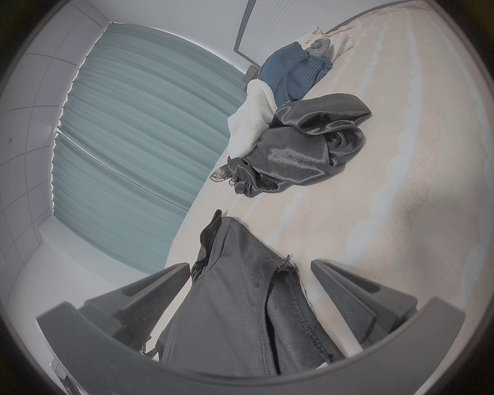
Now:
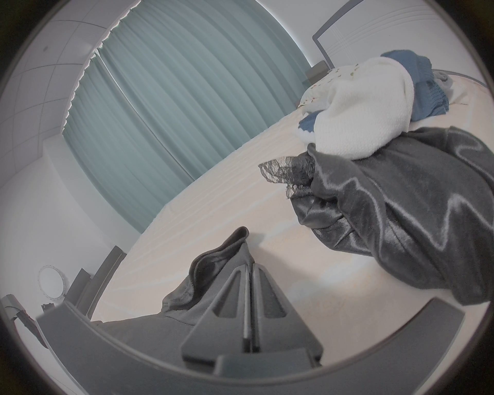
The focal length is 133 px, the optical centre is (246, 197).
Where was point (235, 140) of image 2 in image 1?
[208, 162]
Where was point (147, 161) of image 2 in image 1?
[141, 209]
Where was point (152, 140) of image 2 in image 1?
[139, 190]
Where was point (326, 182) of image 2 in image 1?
[233, 171]
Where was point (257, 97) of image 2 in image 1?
[212, 119]
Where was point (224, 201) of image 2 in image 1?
[211, 208]
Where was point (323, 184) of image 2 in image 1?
[233, 172]
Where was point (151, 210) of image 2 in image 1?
[161, 253]
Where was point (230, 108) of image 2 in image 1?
[194, 138]
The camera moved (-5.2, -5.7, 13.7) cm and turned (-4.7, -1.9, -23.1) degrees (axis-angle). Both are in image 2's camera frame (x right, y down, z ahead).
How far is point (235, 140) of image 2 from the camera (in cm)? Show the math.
Match in image 1: (208, 162)
Lens distortion: small
Corrected for the turn = (208, 162) rotated by (4.7, 1.9, 23.1) degrees = (231, 139)
Shift in x = 231 − 235 = -4 px, too small to triangulate
Depth by eye ≈ 129.5 cm
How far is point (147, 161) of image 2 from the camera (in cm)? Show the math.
Match in image 1: (141, 209)
Lens distortion: too large to triangulate
Depth by eye ≈ 137.5 cm
